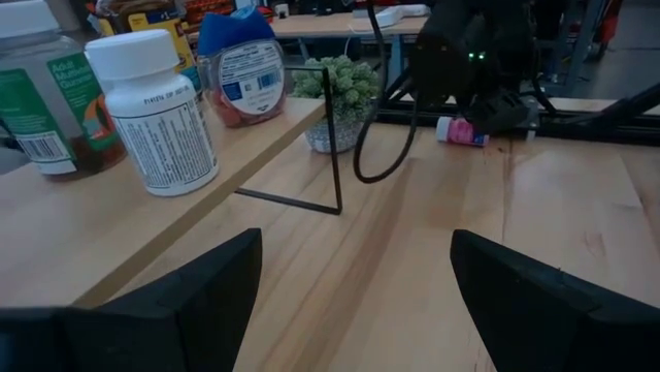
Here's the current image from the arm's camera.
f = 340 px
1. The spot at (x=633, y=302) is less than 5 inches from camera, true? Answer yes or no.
yes
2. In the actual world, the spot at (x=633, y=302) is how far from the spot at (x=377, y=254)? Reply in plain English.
Somewhere around 11.8 inches.
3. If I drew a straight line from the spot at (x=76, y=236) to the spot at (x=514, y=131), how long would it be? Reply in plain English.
approx 22.4 inches
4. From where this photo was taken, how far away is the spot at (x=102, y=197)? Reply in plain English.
8.8 inches.
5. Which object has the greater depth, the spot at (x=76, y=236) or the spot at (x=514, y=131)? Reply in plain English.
The spot at (x=514, y=131), I'd say.
